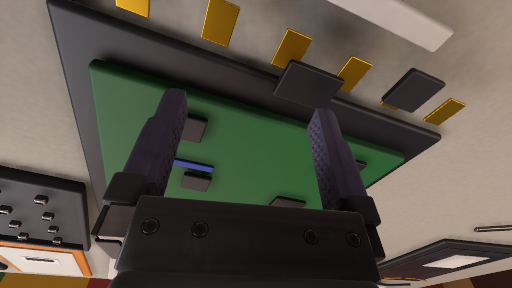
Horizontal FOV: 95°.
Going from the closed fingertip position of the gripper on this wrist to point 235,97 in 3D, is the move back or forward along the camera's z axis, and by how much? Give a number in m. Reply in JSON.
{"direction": "forward", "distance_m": 0.030}

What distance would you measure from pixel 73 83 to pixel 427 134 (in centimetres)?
26.0

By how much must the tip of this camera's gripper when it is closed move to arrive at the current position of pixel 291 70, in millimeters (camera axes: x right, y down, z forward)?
(22, -21, -3)

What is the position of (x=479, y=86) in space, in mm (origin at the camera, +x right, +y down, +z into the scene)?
(155, -40, 163)

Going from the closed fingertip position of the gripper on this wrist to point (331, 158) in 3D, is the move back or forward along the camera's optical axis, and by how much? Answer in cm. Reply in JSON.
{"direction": "back", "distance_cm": 2.5}

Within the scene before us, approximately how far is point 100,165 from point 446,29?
0.270 meters

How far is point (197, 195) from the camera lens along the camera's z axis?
24.4 centimetres

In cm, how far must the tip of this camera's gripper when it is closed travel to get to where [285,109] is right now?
4.6

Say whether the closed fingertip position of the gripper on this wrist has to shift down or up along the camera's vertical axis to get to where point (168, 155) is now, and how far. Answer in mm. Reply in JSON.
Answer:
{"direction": "down", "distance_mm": 23}

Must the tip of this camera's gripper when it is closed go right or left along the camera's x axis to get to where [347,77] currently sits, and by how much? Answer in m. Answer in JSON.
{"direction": "right", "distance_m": 0.054}

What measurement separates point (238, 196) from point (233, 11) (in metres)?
0.181

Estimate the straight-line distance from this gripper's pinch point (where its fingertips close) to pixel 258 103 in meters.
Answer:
0.036

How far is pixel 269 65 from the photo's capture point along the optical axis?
15.0 centimetres

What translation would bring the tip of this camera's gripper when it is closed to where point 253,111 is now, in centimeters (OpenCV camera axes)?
(0.1, -0.4, 3.1)

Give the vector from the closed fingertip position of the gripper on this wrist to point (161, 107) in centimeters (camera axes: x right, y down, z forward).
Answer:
(-4.0, 0.2, -2.2)

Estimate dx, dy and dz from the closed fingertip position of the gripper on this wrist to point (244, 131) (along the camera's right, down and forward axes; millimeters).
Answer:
(-6, 9, 41)

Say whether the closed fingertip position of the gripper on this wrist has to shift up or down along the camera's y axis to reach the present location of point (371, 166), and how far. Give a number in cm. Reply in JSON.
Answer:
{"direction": "down", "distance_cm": 3.8}

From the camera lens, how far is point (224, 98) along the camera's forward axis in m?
0.157

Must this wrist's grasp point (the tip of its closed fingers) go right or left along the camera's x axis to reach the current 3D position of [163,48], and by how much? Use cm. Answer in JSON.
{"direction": "left", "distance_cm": 5.0}

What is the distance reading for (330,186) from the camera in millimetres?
99
